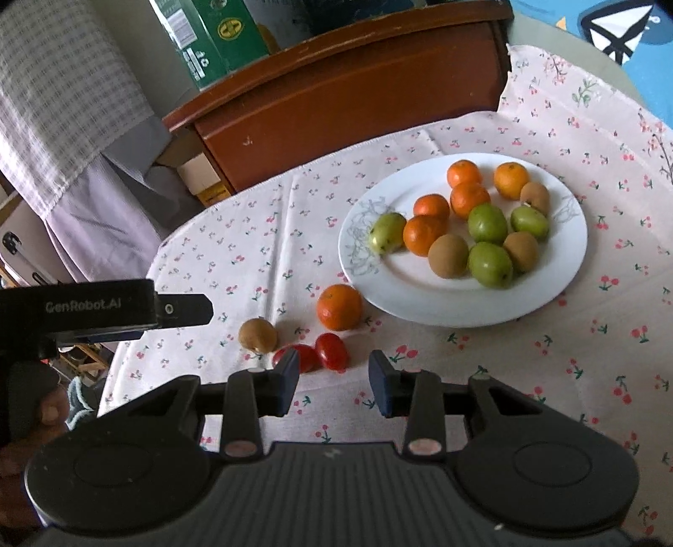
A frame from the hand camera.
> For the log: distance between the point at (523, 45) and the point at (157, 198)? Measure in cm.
Around 66.4 cm.
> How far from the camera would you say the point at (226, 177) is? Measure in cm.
It's about 44.4 cm away.
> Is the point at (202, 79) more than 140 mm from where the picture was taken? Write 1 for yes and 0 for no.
1
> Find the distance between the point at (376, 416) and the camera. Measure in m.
Roughly 0.166 m.
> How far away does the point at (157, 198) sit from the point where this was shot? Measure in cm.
Looks like 54.6 cm.
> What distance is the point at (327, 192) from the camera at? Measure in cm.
The camera is 35.0 cm from the point at (327, 192).
